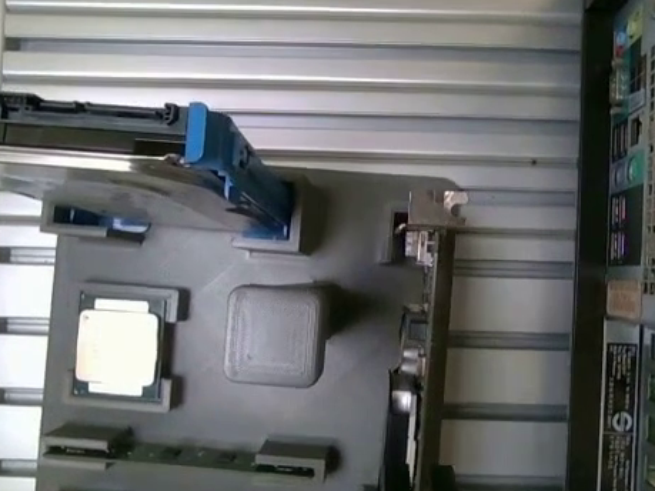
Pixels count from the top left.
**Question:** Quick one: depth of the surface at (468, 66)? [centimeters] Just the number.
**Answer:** 30.4

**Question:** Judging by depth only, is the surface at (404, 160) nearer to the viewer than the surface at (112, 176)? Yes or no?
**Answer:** no

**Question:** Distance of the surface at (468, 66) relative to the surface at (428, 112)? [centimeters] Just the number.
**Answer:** 3.3

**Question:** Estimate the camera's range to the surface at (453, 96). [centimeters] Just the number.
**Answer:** 30.4

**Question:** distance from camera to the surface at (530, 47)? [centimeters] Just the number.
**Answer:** 30.0

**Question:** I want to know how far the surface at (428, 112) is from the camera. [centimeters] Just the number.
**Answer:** 30.5

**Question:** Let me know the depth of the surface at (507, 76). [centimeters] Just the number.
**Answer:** 30.1

